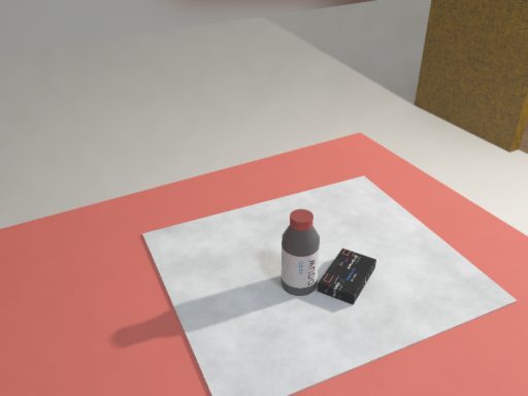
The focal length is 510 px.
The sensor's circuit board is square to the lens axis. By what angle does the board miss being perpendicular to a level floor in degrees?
33 degrees.
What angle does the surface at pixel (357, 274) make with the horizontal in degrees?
0 degrees.
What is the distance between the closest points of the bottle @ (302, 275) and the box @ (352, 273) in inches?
0.2 inches.
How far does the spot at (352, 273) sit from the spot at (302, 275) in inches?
3.0 inches.
